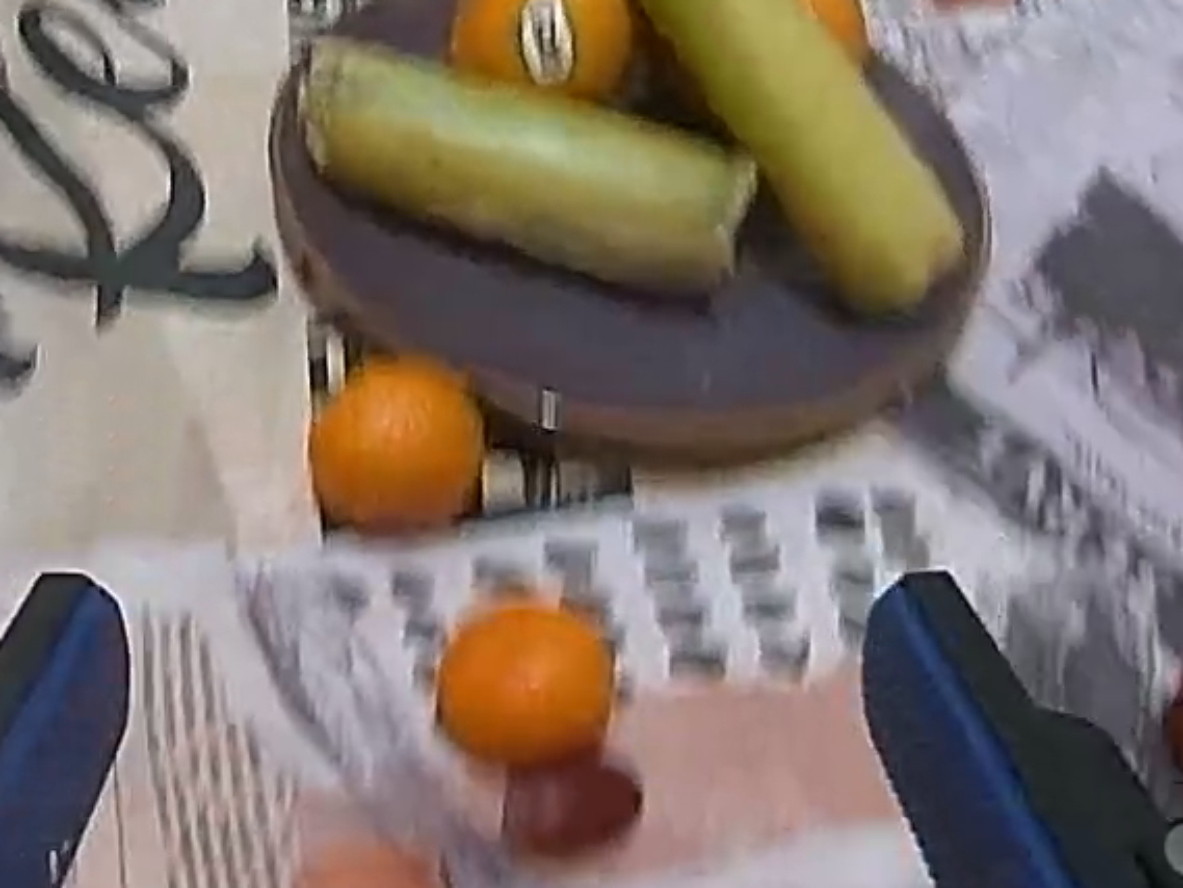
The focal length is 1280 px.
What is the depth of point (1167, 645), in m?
0.259
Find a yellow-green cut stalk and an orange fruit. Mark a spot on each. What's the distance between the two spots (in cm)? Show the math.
Yellow-green cut stalk: at (597, 192), depth: about 30.4 cm
Orange fruit: at (527, 670), depth: about 22.6 cm
Gap across the image: about 9.3 cm
Depth gap = 30.4 - 22.6 = 7.8 cm
Straight-line distance = sqrt(gap across the image^2 + depth gap^2) = sqrt(9.3^2 + 7.8^2) = 12.1 cm
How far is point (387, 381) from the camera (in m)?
0.266
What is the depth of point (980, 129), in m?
0.380
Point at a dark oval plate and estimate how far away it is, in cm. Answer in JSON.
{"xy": [747, 371], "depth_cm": 30.0}
